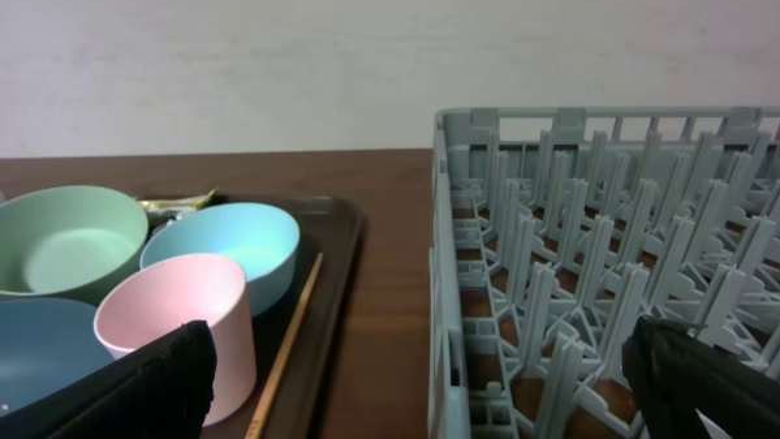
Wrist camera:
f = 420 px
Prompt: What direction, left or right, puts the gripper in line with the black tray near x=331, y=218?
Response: Left

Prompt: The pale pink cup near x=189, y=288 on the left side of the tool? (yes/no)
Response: Yes

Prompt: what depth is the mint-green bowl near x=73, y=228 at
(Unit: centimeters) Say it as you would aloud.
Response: Thirty-eight centimetres

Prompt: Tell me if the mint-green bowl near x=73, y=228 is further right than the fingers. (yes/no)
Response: No

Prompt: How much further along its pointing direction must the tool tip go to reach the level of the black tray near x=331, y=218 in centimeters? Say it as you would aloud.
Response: Thirty-four centimetres

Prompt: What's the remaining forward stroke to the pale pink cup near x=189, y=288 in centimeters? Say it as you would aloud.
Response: Fifteen centimetres

